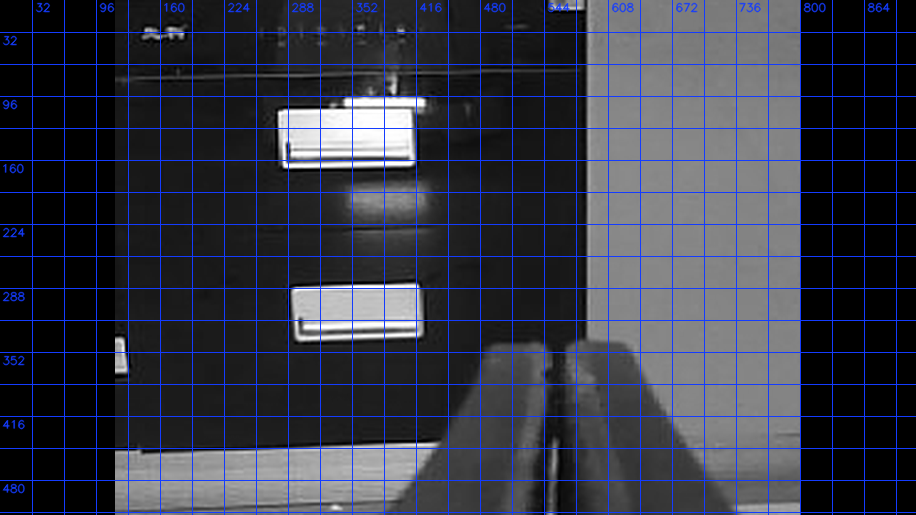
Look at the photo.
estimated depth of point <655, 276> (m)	1.5
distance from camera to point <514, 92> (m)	1.5
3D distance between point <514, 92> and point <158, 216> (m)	0.5
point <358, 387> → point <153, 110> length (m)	0.4
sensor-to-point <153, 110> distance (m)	1.4
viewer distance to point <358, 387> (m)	1.6
